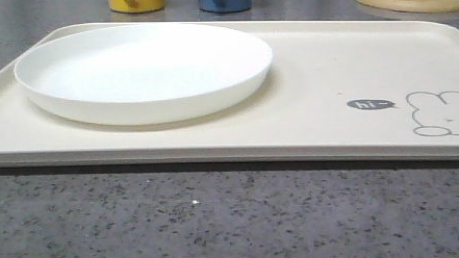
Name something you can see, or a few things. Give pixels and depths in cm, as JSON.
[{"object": "white round plate", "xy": [60, 73], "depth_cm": 40.3}]
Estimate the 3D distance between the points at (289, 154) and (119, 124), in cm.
10.9
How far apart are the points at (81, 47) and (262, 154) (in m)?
0.238
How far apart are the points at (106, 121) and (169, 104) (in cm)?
3.9
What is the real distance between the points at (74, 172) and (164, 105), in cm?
6.3
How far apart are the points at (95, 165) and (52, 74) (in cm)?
15.5
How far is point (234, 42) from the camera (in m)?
0.443
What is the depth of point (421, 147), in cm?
26.6
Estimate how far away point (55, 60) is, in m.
0.406
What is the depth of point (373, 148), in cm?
26.5
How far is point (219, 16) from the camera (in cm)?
61.5
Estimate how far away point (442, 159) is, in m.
0.275
